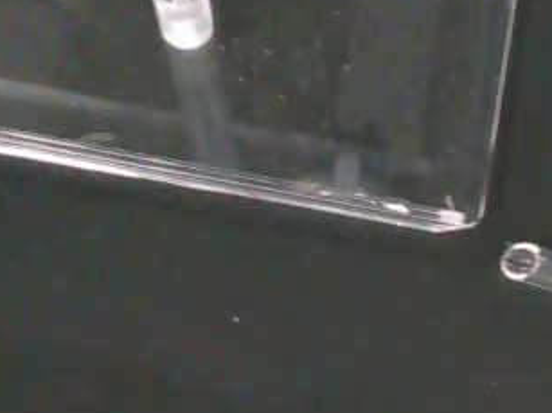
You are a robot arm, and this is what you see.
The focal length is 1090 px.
What distance separates the spot at pixel (484, 126) from the camera? Measure in cm.
Answer: roughly 33.4 centimeters
What is the direct line distance between the spot at pixel (495, 408) and the spot at pixel (162, 390)? Measure in cm.
Answer: roughly 9.3 centimeters
More than 22 centimeters between the camera and the spot at pixel (538, 43)?
Answer: yes
What's the range from the camera to the spot at pixel (495, 408)? Measure in cm.
Answer: roughly 30.8 centimeters
camera to the spot at pixel (85, 309) distance pls
Measure in cm.
Answer: roughly 31.8 centimeters
Checking: how far is the spot at pixel (446, 342) from my camera right now? Measure in cm.
Answer: roughly 31.4 centimeters
what depth is the spot at pixel (162, 390) at
Measure in cm.
Answer: roughly 31.1 centimeters
Along the viewing direction, how far away is the spot at pixel (389, 79)? Measure in cm.
Answer: roughly 33.9 centimeters
